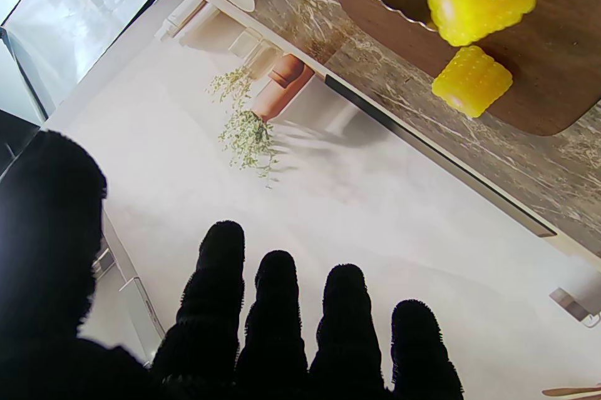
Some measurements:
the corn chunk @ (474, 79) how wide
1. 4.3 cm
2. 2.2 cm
1.
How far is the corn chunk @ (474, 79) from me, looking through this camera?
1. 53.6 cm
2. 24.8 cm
2.
